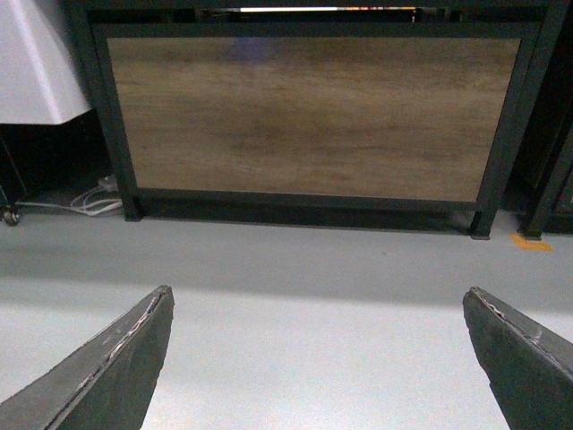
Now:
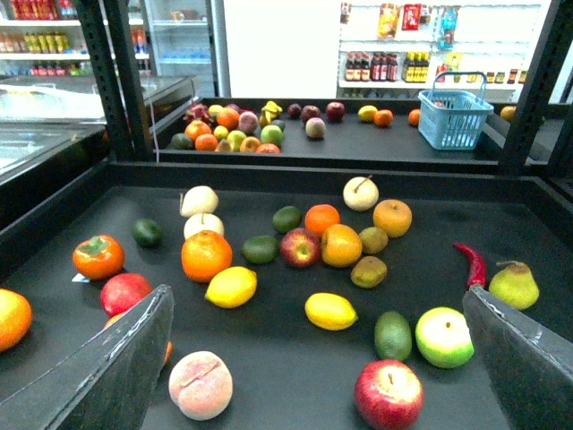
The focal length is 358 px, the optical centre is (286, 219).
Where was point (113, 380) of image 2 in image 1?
on the gripper
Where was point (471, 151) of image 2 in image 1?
hidden
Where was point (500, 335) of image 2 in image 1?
on the gripper
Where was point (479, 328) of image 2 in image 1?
on the gripper
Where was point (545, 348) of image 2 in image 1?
on the gripper
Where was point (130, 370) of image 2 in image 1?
on the gripper
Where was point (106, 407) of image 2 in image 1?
on the gripper
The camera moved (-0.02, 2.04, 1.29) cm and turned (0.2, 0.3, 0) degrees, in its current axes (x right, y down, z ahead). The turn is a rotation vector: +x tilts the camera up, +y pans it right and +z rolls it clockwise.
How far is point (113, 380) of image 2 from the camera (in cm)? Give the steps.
Match in image 1: it moves with the camera, so can't triangulate
Depth ~ 7.2 cm
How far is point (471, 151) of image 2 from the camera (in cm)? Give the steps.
Match in image 1: hidden, so can't triangulate
Depth ~ 131.5 cm
